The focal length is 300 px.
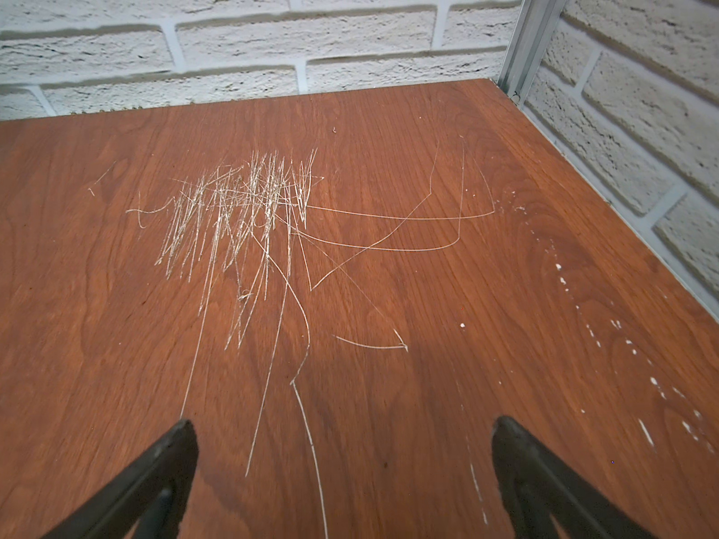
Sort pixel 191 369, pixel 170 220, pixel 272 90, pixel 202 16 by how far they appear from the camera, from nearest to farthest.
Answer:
pixel 191 369 → pixel 170 220 → pixel 202 16 → pixel 272 90

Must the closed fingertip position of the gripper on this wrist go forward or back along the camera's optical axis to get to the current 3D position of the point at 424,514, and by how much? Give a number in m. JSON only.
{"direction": "forward", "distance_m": 0.040}

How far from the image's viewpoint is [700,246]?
0.243 metres

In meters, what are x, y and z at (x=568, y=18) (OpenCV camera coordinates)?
(0.231, -0.260, 0.340)

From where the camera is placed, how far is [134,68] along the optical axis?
0.342 m

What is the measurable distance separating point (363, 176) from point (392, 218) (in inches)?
2.19

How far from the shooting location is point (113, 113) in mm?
336

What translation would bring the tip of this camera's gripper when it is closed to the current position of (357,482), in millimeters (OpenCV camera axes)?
(1, 43, 46)

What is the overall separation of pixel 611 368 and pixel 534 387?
0.048m

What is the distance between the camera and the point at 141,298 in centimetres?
19.8

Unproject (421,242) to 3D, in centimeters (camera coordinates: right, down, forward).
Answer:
(4.6, -1.9, 22.9)

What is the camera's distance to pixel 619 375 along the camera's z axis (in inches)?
6.82

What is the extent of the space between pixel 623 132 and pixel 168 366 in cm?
41.7

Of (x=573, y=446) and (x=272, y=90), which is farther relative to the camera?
(x=272, y=90)

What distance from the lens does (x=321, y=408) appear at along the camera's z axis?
160mm

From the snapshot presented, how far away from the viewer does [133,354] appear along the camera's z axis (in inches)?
6.93

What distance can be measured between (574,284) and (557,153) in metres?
0.153

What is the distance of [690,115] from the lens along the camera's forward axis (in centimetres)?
24.1

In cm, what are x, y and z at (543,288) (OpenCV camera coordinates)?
(12.2, 1.1, 20.6)

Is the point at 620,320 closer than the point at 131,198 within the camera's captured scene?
Yes

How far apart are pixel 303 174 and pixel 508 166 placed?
0.625 feet

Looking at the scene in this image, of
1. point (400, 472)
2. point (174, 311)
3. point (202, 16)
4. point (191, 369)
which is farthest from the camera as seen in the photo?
point (202, 16)

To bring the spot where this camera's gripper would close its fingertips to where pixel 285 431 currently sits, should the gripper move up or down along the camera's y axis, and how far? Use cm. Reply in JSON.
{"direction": "down", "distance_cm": 2.7}

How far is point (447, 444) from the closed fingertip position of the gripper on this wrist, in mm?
78

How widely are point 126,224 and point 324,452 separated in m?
0.226

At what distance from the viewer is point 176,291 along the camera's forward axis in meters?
0.201

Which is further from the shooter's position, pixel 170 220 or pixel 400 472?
pixel 170 220
